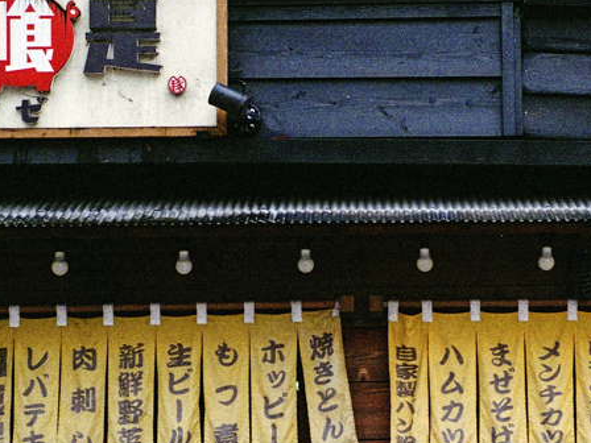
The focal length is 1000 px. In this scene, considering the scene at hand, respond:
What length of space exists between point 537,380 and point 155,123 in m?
3.45

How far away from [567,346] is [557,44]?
2.31 meters

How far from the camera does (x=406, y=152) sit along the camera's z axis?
24.4 ft

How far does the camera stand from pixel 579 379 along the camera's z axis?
751 cm

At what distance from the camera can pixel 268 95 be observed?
7.64m

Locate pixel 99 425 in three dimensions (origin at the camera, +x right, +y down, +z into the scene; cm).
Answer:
(-148, 155, 770)

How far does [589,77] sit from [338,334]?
8.97ft

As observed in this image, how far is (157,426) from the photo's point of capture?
7.70 m

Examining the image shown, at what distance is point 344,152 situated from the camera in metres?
7.47

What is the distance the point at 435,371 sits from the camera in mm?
7586

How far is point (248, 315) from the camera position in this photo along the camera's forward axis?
7.75 m

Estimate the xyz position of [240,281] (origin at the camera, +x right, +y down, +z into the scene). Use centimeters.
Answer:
(-42, 47, 789)

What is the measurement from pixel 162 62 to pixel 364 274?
220cm

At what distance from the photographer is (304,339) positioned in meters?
7.72

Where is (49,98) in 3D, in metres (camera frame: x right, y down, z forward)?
(-1.77, -0.89, 7.51)

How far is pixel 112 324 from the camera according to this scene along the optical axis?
7855mm

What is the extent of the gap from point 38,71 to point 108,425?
2667mm

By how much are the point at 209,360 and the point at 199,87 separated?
2064mm
